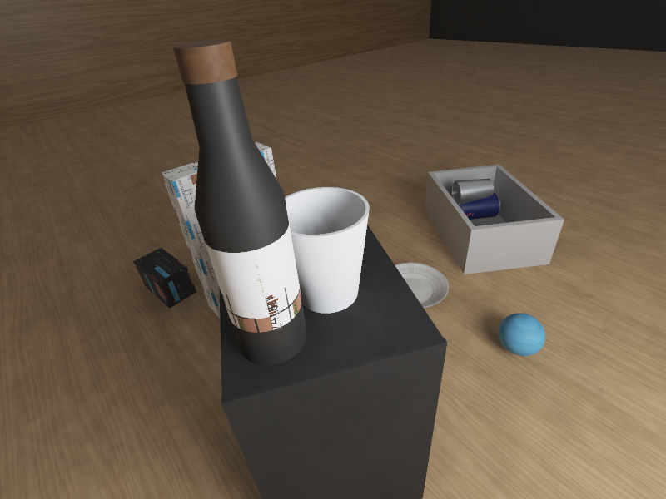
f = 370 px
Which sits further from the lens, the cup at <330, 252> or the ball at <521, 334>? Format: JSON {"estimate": "ball"}
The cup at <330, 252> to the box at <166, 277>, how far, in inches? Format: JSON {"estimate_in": 24.0}
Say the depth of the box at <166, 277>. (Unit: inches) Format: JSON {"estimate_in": 31.3}
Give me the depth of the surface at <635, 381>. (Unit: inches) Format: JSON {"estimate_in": 23.8}
